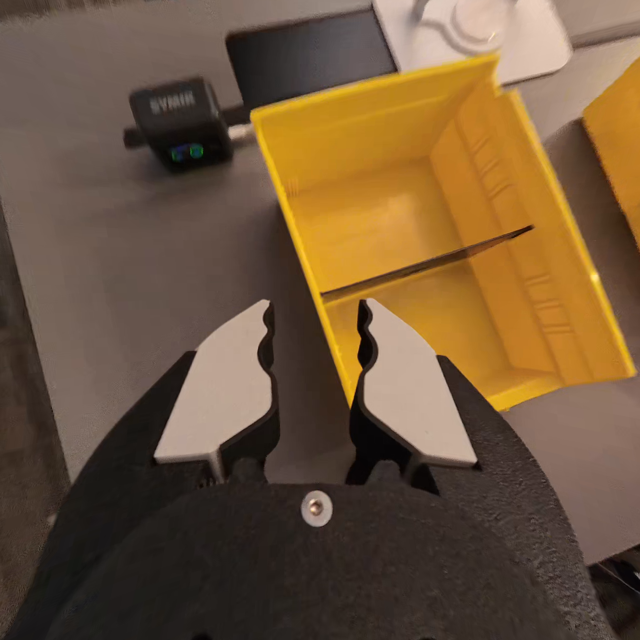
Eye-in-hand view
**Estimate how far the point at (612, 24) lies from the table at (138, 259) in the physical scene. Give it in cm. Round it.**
67 cm

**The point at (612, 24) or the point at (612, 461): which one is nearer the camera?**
The point at (612, 461)

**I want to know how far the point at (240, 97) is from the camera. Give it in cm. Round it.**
31 cm

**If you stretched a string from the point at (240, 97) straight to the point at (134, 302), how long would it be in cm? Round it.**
26 cm

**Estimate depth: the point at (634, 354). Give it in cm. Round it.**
31 cm

